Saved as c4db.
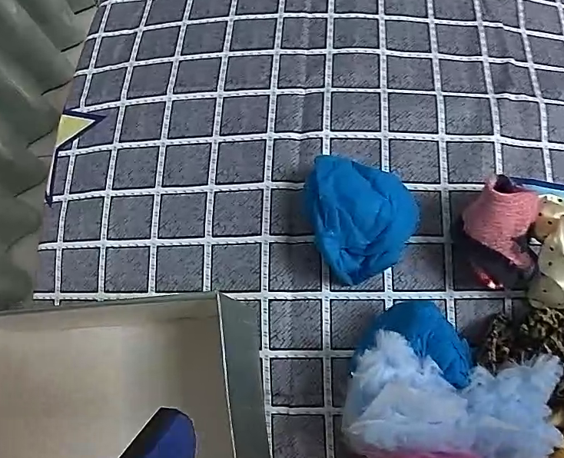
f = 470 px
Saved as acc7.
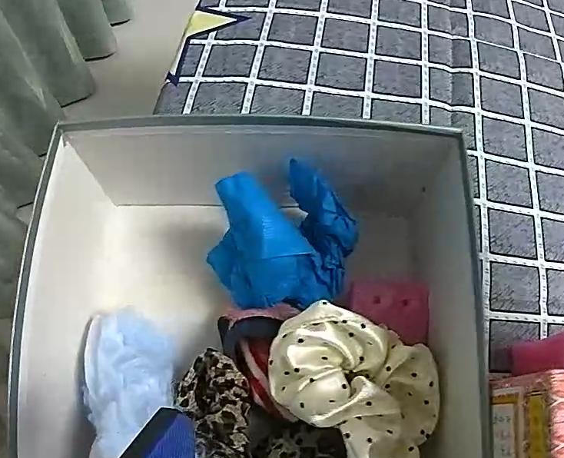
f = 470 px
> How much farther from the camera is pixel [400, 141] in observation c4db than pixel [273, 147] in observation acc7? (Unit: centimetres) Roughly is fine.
10 cm
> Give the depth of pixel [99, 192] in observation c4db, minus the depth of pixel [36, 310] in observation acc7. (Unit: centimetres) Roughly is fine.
16 cm
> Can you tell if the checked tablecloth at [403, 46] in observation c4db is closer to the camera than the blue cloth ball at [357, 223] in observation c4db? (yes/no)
no
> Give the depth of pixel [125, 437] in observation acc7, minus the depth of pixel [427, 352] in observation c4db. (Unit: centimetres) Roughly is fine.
-6 cm
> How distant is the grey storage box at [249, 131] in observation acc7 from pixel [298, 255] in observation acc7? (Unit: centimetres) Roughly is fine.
6 cm
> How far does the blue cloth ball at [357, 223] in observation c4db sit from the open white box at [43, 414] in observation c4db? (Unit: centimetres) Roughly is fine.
28 cm
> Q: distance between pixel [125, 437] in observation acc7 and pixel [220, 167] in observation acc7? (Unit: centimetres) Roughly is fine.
15 cm
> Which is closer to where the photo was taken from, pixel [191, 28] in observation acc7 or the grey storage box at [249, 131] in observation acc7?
the grey storage box at [249, 131] in observation acc7
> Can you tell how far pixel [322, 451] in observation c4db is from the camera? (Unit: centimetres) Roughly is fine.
29 cm
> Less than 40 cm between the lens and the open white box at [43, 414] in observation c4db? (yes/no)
yes
